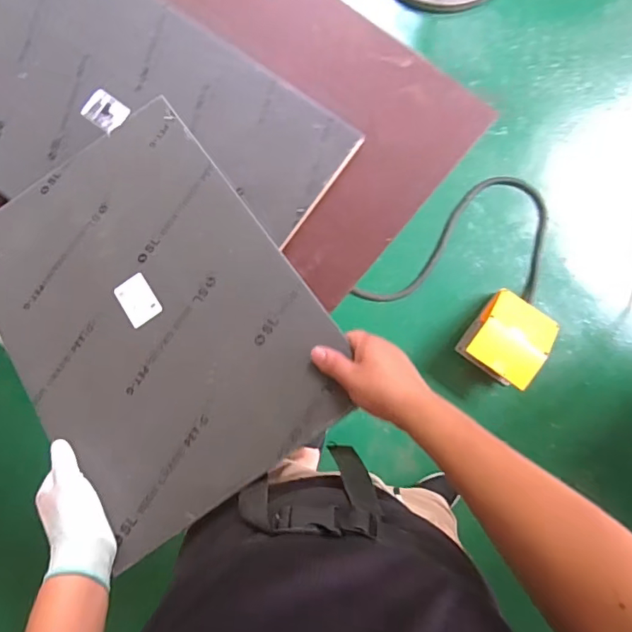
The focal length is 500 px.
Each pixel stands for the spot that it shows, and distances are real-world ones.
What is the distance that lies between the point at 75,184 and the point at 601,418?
149.8 centimetres

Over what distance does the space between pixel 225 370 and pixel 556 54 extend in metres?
1.535

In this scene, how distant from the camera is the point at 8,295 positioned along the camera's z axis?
61.1 cm

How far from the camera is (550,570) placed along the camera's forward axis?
1.249 feet

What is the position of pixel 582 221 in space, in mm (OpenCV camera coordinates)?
(834, -296, 1706)

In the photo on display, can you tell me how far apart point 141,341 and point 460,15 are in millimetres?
1513

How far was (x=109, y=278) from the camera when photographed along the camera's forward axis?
23.82 inches

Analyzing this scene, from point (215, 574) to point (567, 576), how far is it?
0.849 feet

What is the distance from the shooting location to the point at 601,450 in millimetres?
1515

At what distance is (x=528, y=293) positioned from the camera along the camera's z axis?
58.33 inches

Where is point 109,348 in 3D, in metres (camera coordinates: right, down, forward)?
(-0.254, 0.040, 0.581)

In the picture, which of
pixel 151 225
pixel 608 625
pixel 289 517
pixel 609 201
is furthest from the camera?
pixel 609 201

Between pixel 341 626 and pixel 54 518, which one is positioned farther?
pixel 54 518

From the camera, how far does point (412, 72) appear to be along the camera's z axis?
761mm

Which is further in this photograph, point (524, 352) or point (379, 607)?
point (524, 352)

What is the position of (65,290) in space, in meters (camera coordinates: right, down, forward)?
(-0.325, -0.031, 0.610)

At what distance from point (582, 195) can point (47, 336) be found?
165.8 centimetres

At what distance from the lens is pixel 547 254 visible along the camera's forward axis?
1.508m

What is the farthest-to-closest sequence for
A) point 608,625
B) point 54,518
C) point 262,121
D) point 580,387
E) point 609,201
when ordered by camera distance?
point 609,201, point 580,387, point 262,121, point 54,518, point 608,625

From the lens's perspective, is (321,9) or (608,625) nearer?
(608,625)

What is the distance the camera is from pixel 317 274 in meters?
0.722

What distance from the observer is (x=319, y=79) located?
74.6 cm

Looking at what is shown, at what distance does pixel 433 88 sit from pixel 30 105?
0.600 meters
